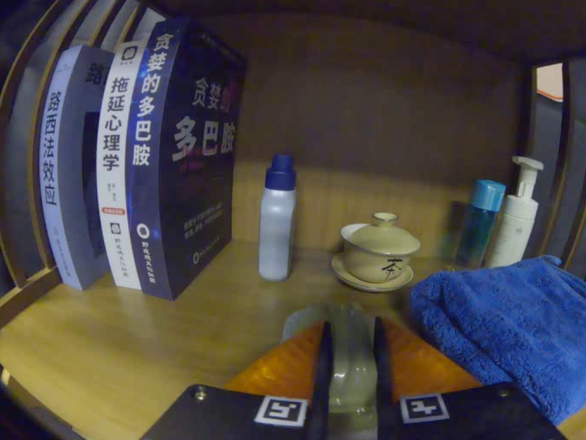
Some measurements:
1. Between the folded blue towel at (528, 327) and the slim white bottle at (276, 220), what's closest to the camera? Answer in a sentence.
Between the folded blue towel at (528, 327) and the slim white bottle at (276, 220), the one closer to the camera is the folded blue towel.
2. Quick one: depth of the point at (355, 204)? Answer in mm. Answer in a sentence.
The camera is separated from the point at (355, 204) by 349 mm.
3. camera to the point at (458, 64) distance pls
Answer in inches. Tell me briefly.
The point at (458, 64) is at a depth of 10.8 in.
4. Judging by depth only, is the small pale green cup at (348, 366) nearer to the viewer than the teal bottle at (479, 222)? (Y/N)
Y
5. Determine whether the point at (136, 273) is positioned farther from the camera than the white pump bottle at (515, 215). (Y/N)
N
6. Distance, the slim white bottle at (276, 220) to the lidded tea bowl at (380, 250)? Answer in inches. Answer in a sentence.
A string stretched from the slim white bottle at (276, 220) to the lidded tea bowl at (380, 250) would measure 3.8 in.
